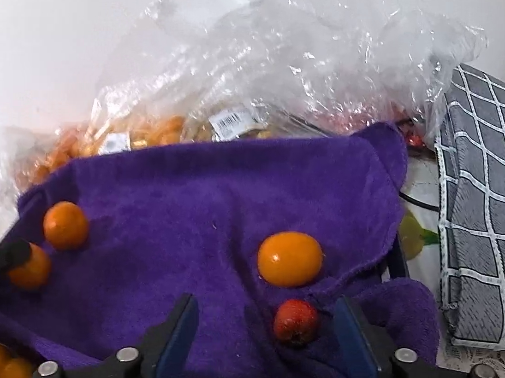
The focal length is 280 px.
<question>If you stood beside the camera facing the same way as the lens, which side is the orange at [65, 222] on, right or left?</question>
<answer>left</answer>
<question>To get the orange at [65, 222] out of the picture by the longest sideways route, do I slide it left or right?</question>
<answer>right</answer>
